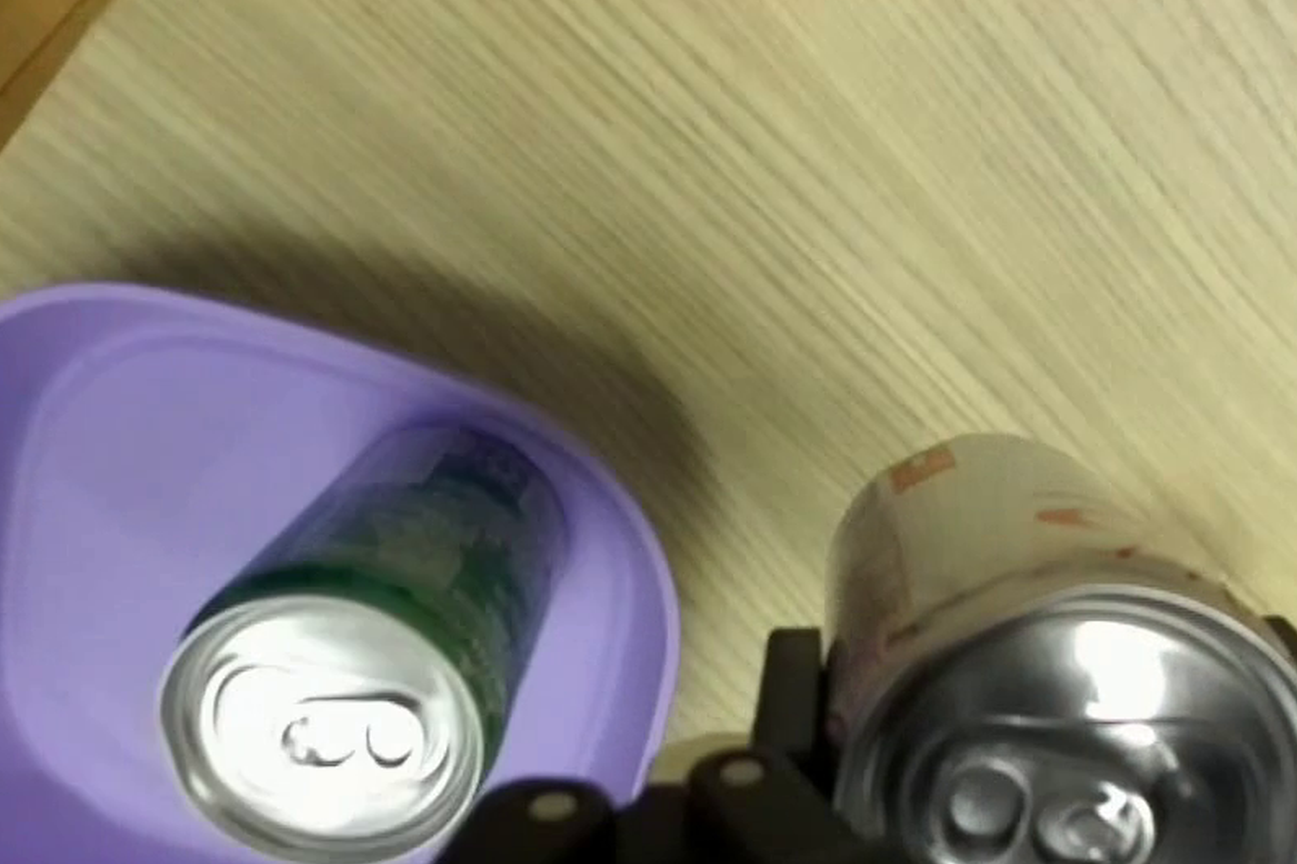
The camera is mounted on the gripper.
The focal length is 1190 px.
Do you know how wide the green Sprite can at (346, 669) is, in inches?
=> It's about 1.9in across.
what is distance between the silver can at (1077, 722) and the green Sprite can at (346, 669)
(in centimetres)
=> They're about 12.5cm apart.
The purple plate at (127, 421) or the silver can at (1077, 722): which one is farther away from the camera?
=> That would be the purple plate.
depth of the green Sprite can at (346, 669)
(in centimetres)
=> Looks like 19.7cm.
